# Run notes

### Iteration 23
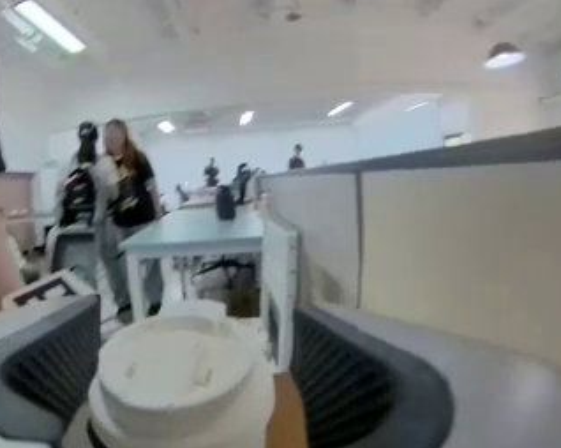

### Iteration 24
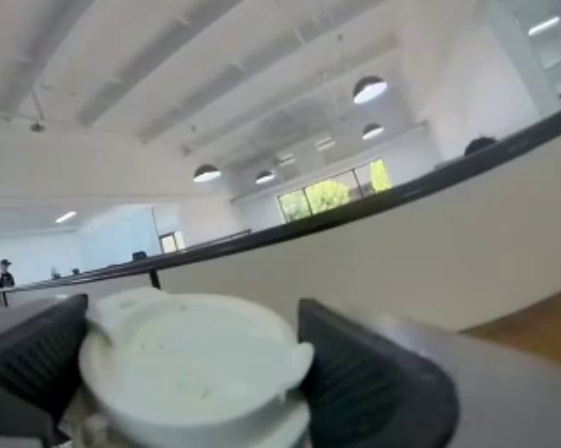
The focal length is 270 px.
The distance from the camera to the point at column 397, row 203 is 0.52 m.
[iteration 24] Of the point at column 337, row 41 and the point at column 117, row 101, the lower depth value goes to the point at column 117, row 101.
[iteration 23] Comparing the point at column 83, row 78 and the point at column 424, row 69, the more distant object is the point at column 424, row 69.
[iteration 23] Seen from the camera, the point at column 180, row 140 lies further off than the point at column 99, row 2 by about 2.28 m.
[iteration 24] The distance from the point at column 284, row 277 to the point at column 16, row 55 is 3.60 m.
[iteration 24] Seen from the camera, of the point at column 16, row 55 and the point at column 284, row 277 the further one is the point at column 16, row 55.
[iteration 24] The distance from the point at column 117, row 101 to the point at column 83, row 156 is 1.20 m.
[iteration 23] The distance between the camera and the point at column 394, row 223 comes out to 0.55 m.
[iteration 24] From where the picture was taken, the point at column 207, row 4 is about 2.53 m away.
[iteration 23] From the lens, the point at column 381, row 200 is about 0.58 m away.
